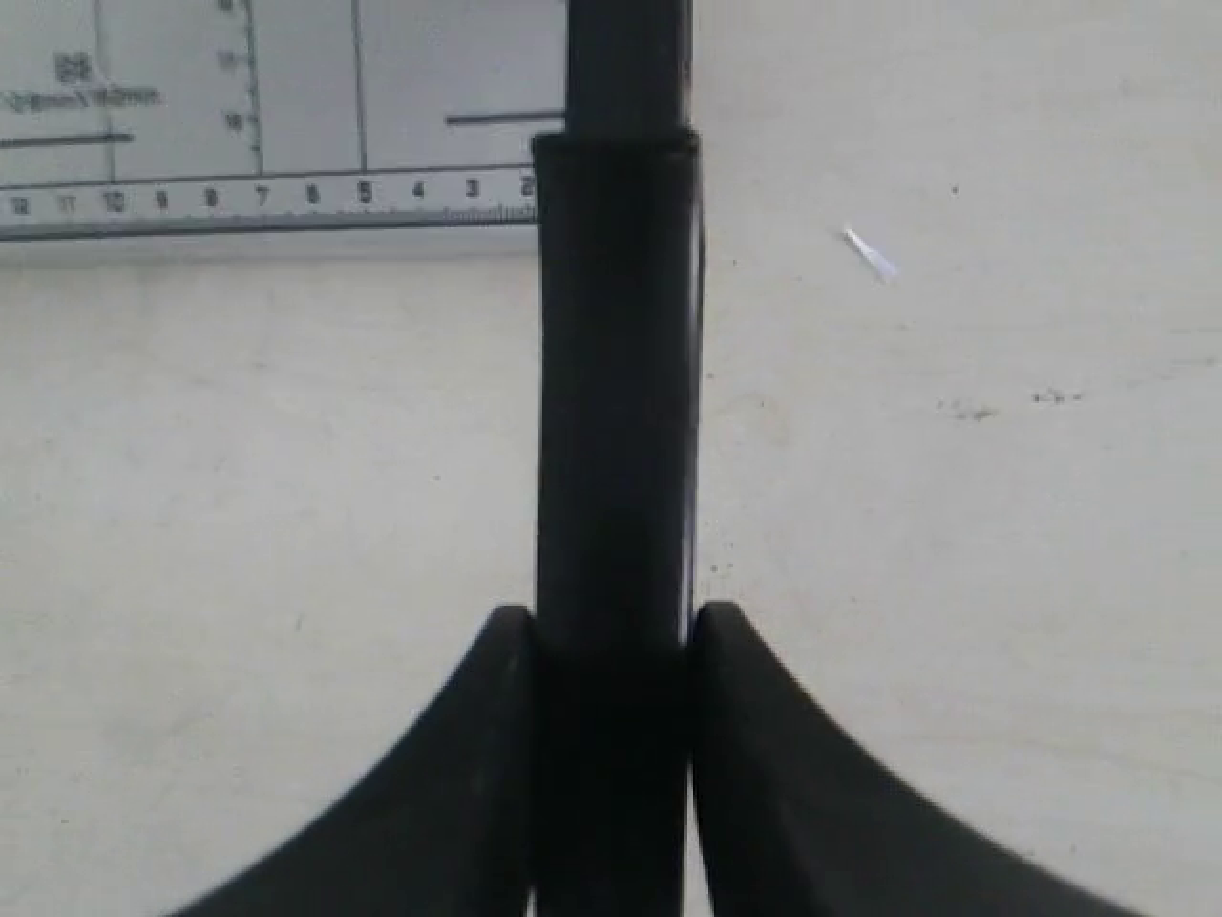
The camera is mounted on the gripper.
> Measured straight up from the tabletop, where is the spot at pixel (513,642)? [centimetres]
About 11.3 centimetres.
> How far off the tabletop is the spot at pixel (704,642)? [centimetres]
About 10.9 centimetres.
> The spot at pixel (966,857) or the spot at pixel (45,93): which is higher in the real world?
The spot at pixel (966,857).
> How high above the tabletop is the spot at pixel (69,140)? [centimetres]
About 3.8 centimetres.
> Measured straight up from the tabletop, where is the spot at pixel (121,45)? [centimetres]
About 3.8 centimetres.
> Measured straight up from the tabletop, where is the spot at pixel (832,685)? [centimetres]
About 0.0 centimetres.
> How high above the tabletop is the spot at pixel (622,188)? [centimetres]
About 11.2 centimetres.
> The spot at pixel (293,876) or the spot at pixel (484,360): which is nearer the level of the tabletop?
The spot at pixel (484,360).
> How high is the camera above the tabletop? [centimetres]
About 20.8 centimetres.
